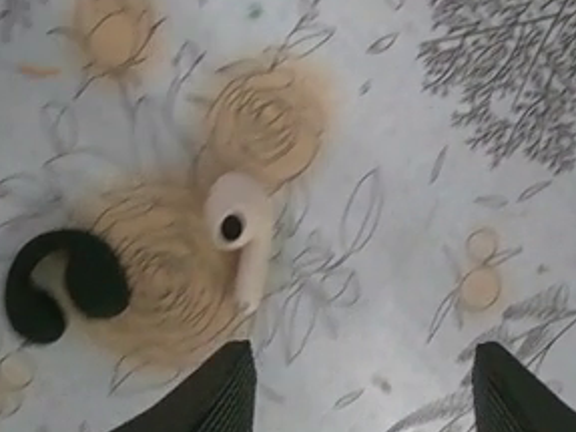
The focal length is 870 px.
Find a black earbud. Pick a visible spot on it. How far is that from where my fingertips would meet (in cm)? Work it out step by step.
Where the fingertips would meet: at (366, 353), depth ≈ 14.9 cm
Black earbud: at (101, 294), depth ≈ 18.2 cm
Forward = object depth - fingertip depth = 18.2 - 14.9 = 3.3 cm
Right of the fingertips ≈ -5.7 cm
Down from the fingertips ≈ -0.8 cm
Total distance = sqrt(forward^2 + right^2 + down^2) = sqrt(3.3^2 + (-5.7)^2 + (-0.8)^2) = 6.6 cm
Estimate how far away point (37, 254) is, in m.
0.184
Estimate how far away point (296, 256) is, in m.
0.205
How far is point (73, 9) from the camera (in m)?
0.185
